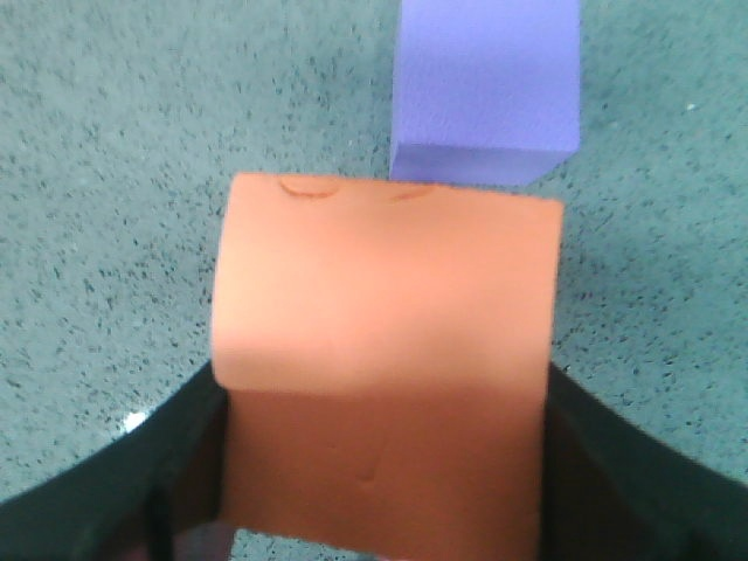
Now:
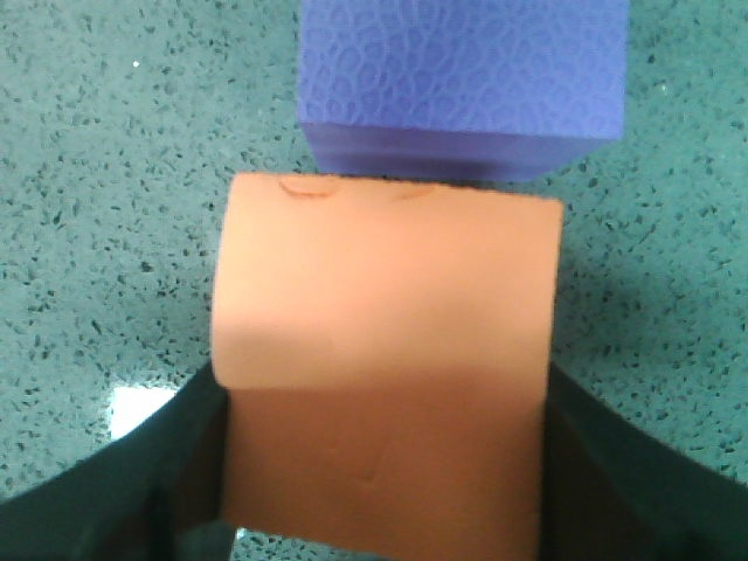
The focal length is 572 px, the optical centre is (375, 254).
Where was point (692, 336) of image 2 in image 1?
[638, 287]
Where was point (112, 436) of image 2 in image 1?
hidden
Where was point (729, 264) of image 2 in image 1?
[662, 239]
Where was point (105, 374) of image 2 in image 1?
hidden
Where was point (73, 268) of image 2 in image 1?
hidden
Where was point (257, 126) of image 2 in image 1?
[347, 151]
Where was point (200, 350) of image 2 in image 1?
hidden
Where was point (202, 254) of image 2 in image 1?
hidden
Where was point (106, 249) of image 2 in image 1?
hidden
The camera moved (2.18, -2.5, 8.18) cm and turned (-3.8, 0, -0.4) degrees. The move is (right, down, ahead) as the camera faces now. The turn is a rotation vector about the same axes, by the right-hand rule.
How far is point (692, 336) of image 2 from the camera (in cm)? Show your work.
Match in image 1: (638, 287)
Lens distortion: small
With the camera's turn undone = (638, 287) rotated by (3.8, 0, 0.4) degrees = (637, 251)
Shift in y = 251 - 336 = -85 px
Pixels from centre = 251 - 254 = -3 px
Depth = (focal length * move down - pixels from centre * move ahead) / shift = (572 * (-2.5) - (-3) * 8.18) / (-85) = (-1430 - (-24.54)) / (-85) = -1405.46 / (-85) = 16.5 cm
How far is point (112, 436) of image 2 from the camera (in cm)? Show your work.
Match in image 1: hidden, so can't triangulate
Depth by eye ≈ 16.3 cm
